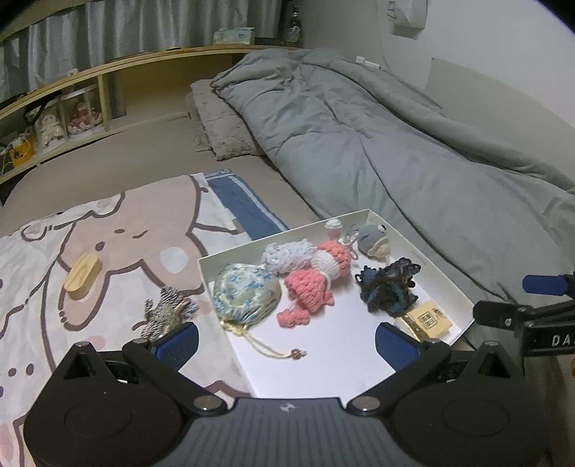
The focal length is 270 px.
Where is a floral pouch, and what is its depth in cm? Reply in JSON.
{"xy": [246, 291], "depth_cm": 34.6}
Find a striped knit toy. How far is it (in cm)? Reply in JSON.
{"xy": [169, 313], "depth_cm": 31.4}
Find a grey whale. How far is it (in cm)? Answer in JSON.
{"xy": [374, 239], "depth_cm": 41.8}
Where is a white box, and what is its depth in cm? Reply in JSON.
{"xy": [335, 353], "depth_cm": 31.9}
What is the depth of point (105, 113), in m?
0.743
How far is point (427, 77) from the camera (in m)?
0.693
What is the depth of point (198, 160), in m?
0.717
